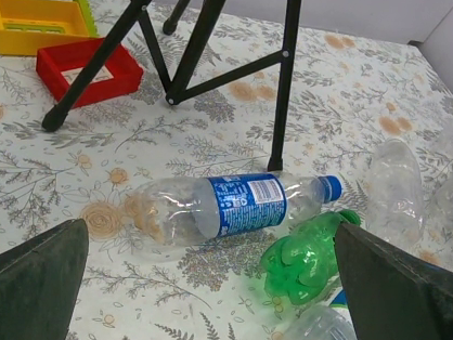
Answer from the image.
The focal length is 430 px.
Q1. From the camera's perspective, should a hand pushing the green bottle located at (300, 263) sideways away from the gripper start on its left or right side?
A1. left

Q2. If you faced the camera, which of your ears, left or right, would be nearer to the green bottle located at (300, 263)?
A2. left

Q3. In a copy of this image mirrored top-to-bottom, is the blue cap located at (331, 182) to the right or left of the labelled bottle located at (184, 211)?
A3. right

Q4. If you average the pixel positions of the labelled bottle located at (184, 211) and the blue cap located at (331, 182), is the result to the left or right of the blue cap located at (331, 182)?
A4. left

